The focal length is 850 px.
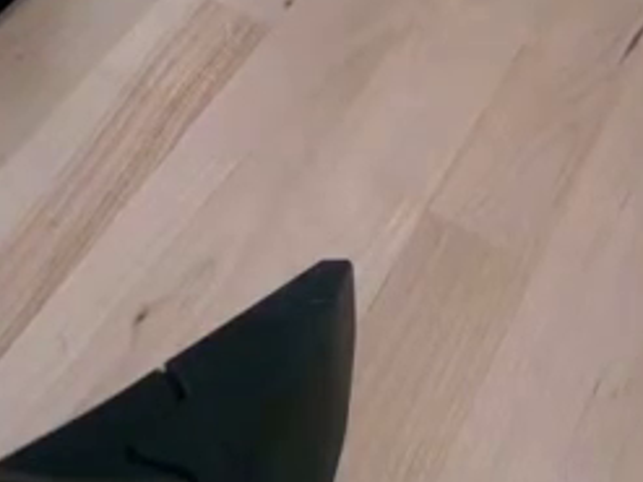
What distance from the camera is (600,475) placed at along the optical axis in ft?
0.902

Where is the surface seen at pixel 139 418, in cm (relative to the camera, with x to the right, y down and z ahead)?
(-1.3, 1.3, 7.0)

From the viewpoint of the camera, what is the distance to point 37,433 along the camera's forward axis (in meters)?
0.284

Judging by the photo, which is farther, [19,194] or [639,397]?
[19,194]

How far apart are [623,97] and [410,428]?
165 millimetres

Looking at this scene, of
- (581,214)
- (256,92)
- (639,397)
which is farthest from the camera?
(256,92)

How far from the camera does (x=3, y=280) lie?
30.5 cm

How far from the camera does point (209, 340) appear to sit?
8.5cm

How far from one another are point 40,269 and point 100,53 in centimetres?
9.2

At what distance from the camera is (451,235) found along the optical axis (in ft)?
1.022

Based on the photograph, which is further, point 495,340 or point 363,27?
point 363,27

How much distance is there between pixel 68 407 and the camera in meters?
0.286

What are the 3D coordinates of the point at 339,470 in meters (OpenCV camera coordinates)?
(0.007, 0.072, 0.277)

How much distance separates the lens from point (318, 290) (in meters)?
0.096

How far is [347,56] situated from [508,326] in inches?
5.11

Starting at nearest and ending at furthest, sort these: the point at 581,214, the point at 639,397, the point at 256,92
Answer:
the point at 639,397 → the point at 581,214 → the point at 256,92

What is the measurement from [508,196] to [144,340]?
0.139 meters

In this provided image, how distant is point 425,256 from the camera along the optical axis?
12.12 inches

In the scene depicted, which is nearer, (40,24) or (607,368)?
(607,368)

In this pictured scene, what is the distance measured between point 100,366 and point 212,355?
0.221 m

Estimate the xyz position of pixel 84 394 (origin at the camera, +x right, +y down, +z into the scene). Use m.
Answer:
(-0.072, 0.047, 0.288)

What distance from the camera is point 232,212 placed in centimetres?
31.5

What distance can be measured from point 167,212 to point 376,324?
0.085 metres
